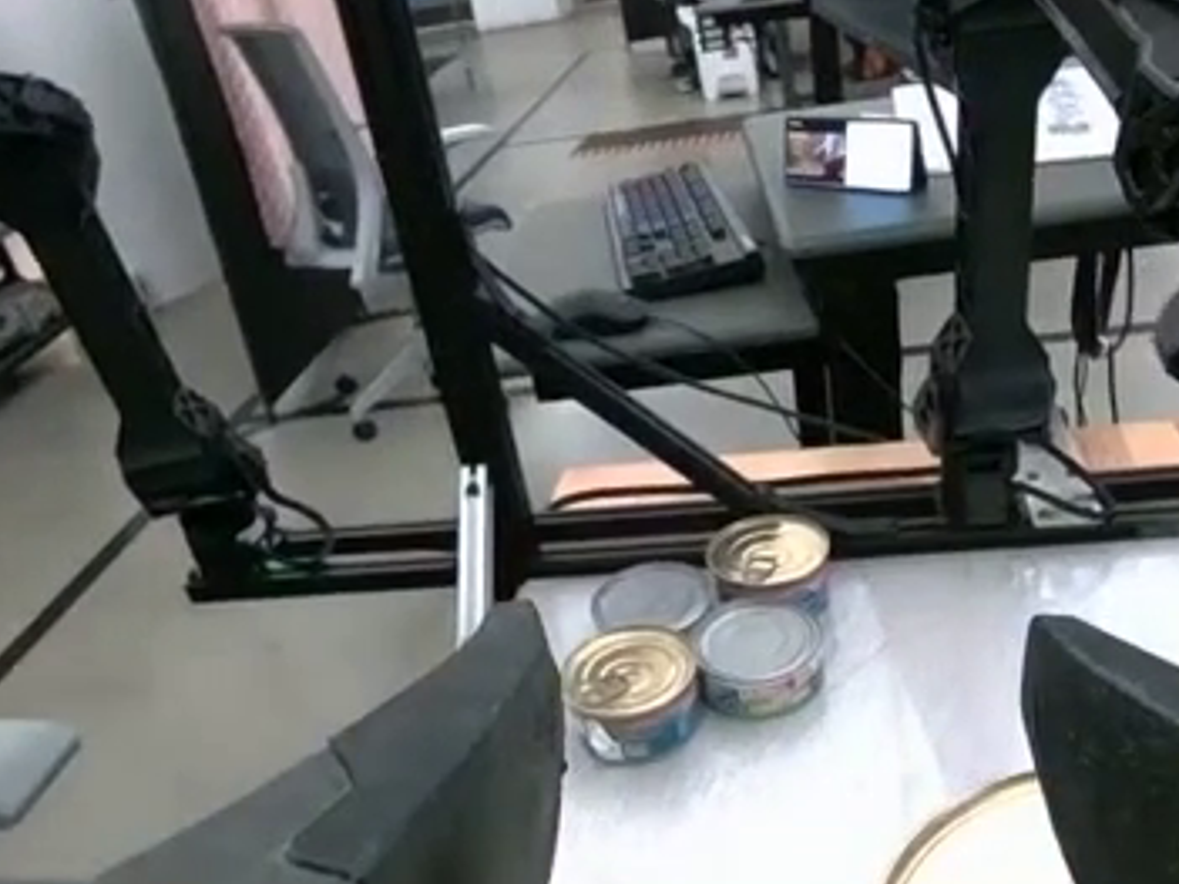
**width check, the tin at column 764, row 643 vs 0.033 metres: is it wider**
Yes.

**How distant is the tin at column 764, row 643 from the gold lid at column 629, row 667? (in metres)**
0.090 metres.

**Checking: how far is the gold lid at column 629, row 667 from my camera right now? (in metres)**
0.690 metres.

